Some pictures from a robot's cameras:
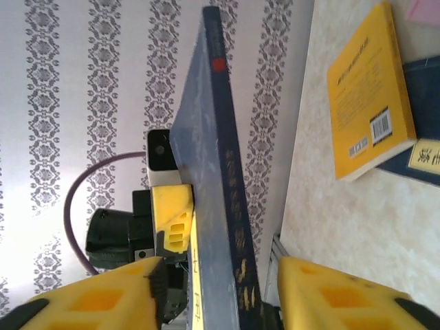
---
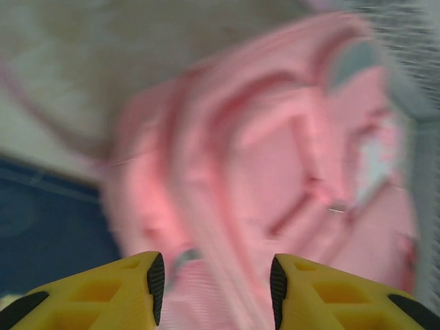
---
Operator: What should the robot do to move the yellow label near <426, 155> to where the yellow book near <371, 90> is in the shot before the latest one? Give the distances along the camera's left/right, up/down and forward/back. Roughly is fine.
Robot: left 1 inch, up 3 inches and forward 3 inches
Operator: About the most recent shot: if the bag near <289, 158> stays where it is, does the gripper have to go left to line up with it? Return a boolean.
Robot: false
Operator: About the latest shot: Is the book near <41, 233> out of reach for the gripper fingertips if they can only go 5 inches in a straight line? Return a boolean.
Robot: true
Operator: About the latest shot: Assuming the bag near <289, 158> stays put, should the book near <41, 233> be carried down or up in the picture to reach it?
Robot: up
